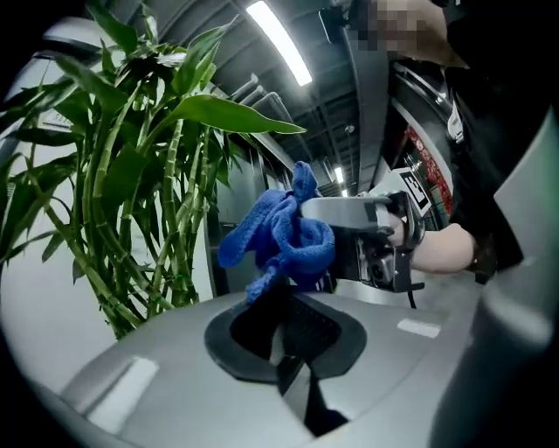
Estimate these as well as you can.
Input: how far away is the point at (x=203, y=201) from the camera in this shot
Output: I'd estimate 26.8 cm.
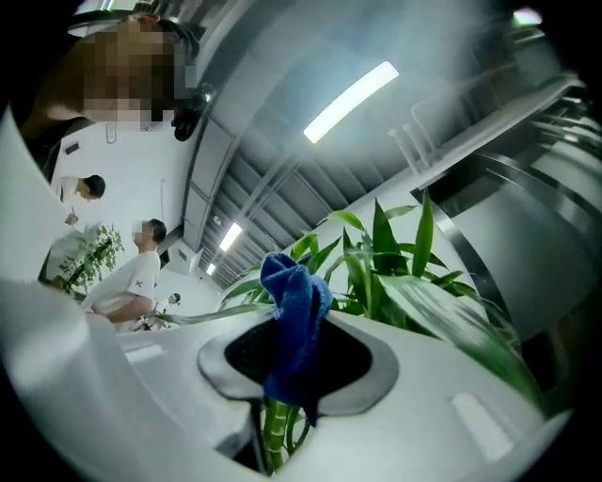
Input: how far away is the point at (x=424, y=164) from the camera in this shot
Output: I'd estimate 105.7 cm.
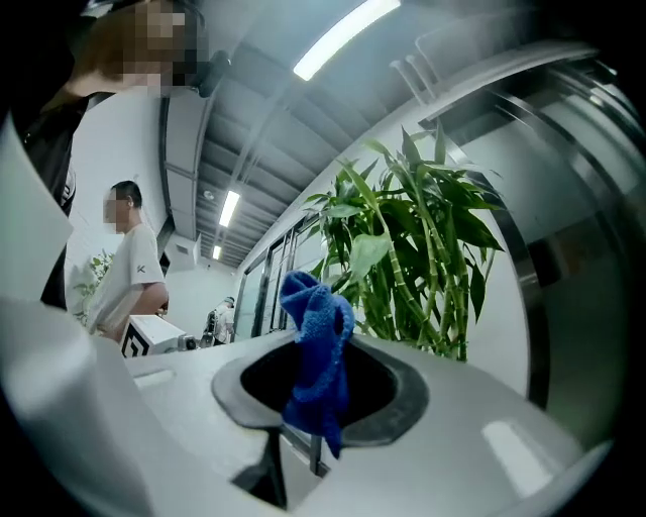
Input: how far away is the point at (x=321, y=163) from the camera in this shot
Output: I'd estimate 209.5 cm.
